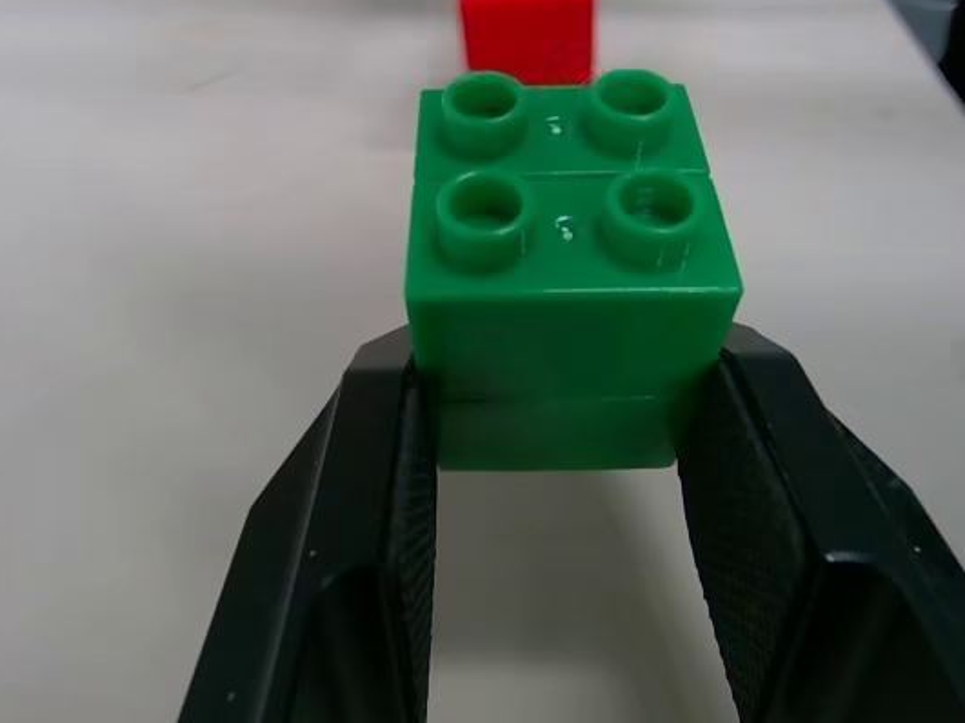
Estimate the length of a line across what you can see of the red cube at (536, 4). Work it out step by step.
Actual size ≈ 3.1 cm
Edge pixels: (458, 4), (595, 4)
Size in the image = 595 - 458 = 137 px
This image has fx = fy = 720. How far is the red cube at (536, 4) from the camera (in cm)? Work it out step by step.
Depth = focal length × actual size / size in the image = 720 × 3.1 / 137 = 16.3 cm
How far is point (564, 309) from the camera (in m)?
0.073
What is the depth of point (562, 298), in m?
0.072
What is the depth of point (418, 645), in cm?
6.8
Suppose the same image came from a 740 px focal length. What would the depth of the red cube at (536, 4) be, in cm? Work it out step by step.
Depth = focal length × actual size / size in the image = 740 × 3.1 / 137 = 16.7 cm
